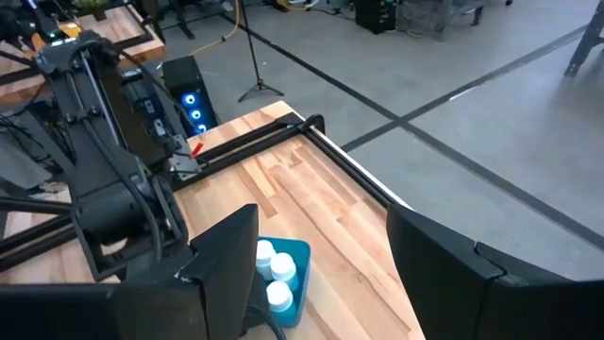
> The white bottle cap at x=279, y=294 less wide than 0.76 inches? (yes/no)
no
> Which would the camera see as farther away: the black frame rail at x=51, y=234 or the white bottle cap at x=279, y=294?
the black frame rail
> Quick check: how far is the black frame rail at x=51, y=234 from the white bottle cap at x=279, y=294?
about 0.554 meters
